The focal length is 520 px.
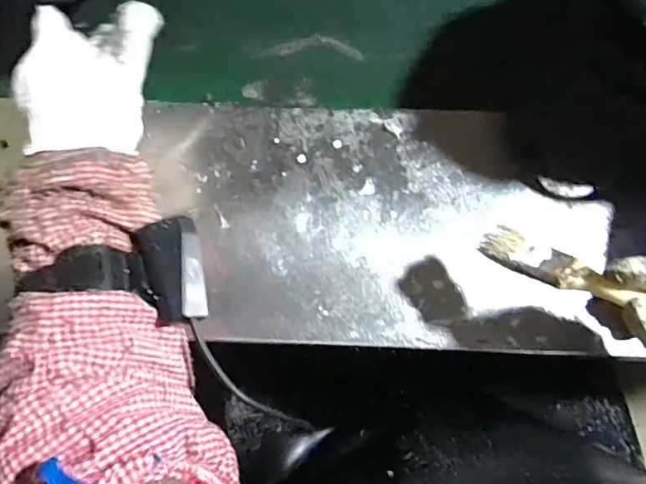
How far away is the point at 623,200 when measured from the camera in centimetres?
43.6

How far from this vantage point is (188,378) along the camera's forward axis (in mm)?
369

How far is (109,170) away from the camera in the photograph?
1.176ft

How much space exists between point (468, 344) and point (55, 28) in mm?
410

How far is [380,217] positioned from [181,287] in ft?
0.621

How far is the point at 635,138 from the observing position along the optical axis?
39.5 cm

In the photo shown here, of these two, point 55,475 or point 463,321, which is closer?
point 55,475

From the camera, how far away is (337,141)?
48.2 centimetres

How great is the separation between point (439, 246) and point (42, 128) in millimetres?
318

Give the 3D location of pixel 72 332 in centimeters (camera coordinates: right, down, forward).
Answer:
(-14.6, 5.3, 31.5)

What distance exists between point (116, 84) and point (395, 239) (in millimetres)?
261

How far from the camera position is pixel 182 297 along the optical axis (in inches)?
13.70

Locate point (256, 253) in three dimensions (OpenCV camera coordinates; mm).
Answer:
(-58, 10, 460)

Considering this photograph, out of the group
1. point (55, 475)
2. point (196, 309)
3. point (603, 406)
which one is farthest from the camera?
point (603, 406)

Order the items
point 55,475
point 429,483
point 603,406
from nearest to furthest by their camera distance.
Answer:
point 55,475 < point 429,483 < point 603,406

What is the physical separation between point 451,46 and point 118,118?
0.325m

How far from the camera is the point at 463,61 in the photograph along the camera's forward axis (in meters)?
0.516

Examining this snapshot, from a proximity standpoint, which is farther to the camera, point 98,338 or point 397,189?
point 397,189

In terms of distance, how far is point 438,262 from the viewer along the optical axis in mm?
449

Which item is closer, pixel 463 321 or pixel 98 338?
pixel 98 338

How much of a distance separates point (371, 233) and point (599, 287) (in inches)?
7.53

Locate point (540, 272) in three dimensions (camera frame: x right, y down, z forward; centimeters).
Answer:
(14.9, 2.1, 34.8)

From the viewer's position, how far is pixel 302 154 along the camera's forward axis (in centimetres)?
48.1
